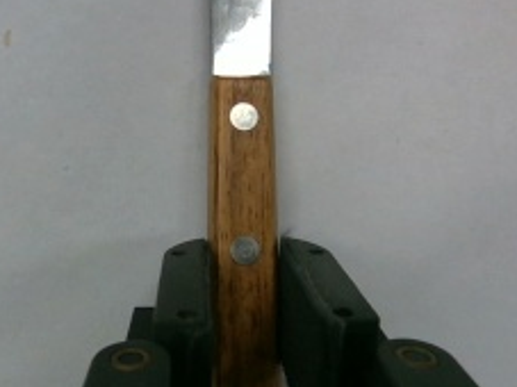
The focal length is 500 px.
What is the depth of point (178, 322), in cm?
7.0
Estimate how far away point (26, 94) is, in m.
0.111
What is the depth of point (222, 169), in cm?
9.0
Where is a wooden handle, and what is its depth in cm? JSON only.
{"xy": [244, 303], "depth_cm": 8.9}
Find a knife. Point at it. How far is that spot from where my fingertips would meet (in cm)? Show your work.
Where the fingertips would meet: at (244, 279), depth: about 11.4 cm
Knife: at (244, 212), depth: about 9.0 cm
Forward = object depth - fingertip depth = 9.0 - 11.4 = -2.4 cm
Right of the fingertips: about -0.2 cm
Down from the fingertips: about -1.4 cm
Distance = sqrt(forward^2 + right^2 + down^2) = sqrt((-2.4)^2 + (-0.2)^2 + (-1.4)^2) = 2.8 cm
